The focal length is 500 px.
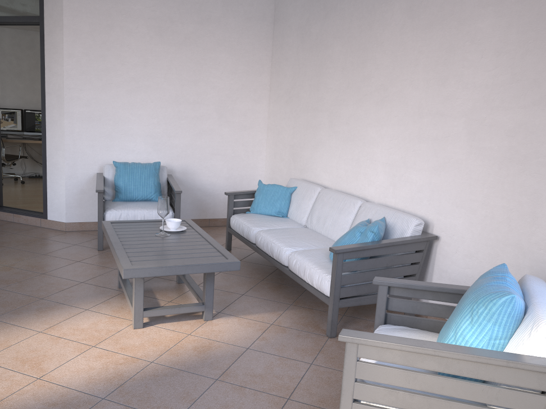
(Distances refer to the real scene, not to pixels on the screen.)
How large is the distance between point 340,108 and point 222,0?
2.11 meters

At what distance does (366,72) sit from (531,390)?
304 cm

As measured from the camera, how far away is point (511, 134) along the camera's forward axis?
2870 millimetres

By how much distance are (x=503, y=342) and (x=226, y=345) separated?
168 centimetres

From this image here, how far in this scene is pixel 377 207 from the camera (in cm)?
375

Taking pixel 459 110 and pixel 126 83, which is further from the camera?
pixel 126 83

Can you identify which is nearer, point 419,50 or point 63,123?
point 419,50

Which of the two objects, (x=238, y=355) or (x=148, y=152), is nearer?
(x=238, y=355)

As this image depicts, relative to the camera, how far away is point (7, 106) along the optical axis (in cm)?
919

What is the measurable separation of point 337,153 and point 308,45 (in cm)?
127

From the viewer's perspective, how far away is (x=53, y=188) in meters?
5.38

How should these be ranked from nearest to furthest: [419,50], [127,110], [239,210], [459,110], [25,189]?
[459,110], [419,50], [239,210], [127,110], [25,189]

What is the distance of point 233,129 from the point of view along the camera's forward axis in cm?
595

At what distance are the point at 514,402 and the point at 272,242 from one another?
2528 millimetres

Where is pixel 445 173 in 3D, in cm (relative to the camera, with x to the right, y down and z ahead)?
(117, -21, 336)

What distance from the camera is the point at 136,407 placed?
92.3 inches

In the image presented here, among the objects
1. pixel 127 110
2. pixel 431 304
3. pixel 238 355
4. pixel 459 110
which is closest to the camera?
pixel 431 304

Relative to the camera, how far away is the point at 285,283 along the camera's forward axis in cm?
418

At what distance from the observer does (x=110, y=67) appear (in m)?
5.28

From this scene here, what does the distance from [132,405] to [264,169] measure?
413 cm

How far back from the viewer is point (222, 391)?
2515 mm

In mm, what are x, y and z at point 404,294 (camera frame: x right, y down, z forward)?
(668, 456, 2519)

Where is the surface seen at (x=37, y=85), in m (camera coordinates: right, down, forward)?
(-4.38, -2.22, 9.33)
